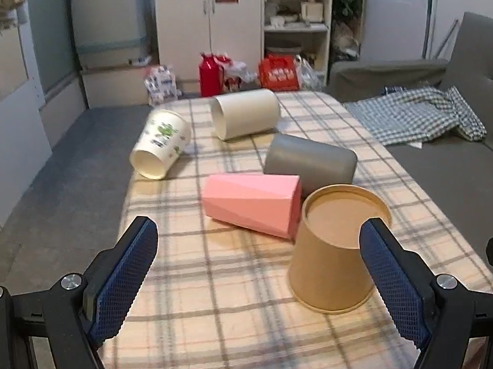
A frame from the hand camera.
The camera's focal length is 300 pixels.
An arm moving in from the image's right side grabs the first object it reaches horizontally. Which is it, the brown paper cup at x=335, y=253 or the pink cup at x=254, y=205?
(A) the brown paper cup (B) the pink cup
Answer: A
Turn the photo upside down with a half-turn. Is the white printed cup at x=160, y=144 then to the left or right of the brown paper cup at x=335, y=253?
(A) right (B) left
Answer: A
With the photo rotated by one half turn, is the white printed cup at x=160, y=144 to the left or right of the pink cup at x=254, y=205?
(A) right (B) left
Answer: A
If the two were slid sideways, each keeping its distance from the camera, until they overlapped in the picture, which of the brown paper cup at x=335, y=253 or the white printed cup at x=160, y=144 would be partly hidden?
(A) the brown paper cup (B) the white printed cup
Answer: B
